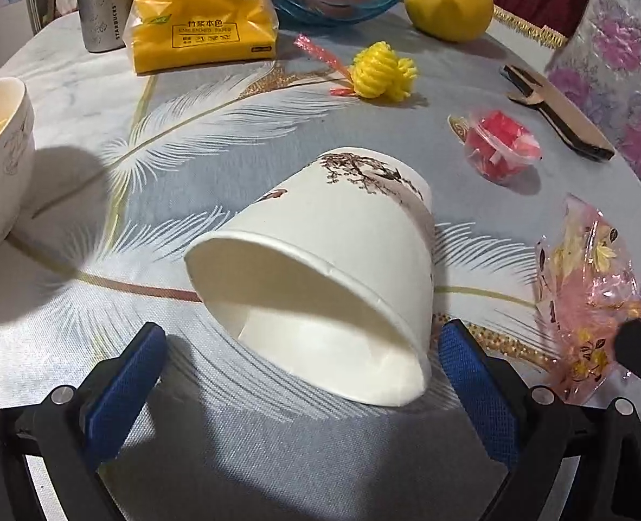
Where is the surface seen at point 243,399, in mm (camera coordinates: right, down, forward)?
(-27, 50, 110)

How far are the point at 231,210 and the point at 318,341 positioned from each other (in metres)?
0.073

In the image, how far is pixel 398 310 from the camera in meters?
0.075

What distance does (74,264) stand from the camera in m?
0.121

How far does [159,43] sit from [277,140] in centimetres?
13.7

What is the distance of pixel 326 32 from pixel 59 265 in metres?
0.332

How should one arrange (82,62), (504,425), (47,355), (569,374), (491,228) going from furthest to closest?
1. (82,62)
2. (491,228)
3. (569,374)
4. (47,355)
5. (504,425)

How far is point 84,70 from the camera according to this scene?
0.207m

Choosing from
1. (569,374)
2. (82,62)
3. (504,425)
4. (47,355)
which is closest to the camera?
(504,425)

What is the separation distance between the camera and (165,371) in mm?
109

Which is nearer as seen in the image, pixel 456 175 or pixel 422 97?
pixel 456 175

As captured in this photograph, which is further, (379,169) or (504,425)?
(379,169)

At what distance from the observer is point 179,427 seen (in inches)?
3.93

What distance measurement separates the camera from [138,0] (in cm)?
17.3

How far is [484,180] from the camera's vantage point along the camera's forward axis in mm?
199

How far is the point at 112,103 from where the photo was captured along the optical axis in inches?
7.25

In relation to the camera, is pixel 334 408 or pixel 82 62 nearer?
pixel 334 408

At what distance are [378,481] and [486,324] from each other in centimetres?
8.5

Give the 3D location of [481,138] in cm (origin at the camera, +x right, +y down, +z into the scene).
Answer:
(10.3, -7.5, 18.4)

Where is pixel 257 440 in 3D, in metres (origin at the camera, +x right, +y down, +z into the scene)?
(-0.021, 0.063, 0.103)

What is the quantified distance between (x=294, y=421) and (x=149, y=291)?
7.6 cm

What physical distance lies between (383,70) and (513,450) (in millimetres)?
225

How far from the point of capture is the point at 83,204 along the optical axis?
13.8cm
